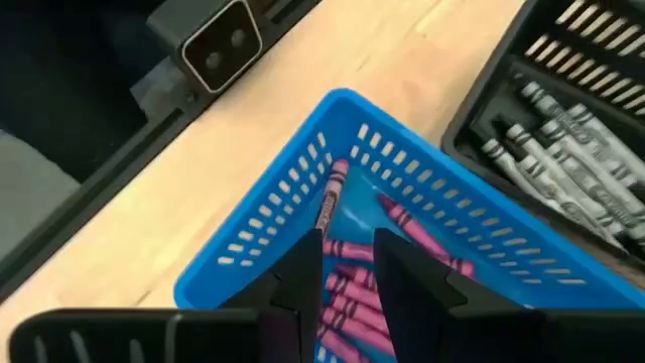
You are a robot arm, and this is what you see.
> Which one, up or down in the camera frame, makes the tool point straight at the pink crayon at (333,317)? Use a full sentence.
To point right at the pink crayon at (333,317), the image-frame shift for the gripper is down.
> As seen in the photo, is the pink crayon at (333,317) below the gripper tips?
Yes.
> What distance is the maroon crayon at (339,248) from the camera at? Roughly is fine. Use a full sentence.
From the lens, the maroon crayon at (339,248) is about 18 cm away.
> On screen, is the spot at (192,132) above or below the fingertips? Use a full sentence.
The spot at (192,132) appears above the fingertips in the frame.
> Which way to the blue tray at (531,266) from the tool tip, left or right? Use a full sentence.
Horizontally, the blue tray at (531,266) is offset from the gripper to the right.
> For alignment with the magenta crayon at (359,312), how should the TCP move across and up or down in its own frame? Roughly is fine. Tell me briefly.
You'd move 1 cm right and 7 cm down.
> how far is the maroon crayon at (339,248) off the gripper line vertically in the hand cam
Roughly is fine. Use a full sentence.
The tool-frame vertical offset from the gripper line to the maroon crayon at (339,248) comes out to 4 cm down.
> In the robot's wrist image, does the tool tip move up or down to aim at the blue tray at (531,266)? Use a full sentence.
For the jaws to point directly at the blue tray at (531,266), the camera frame direction is down.
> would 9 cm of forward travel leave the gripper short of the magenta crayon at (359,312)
no
